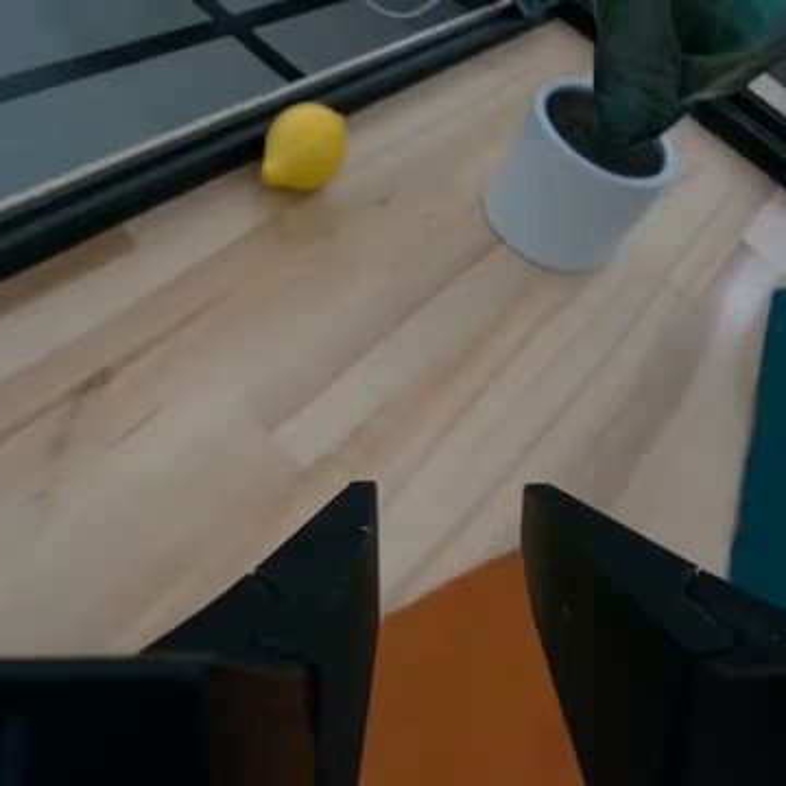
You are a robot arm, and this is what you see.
[request] In this image, is the yellow toy lemon located at x=304, y=149 narrower than 0.023 metres? Write 1 for yes and 0 for no.
[reply] 0
[request] How far is the yellow toy lemon located at x=304, y=149 to the white pot located at x=566, y=206? I need it in metres.
[reply] 0.152
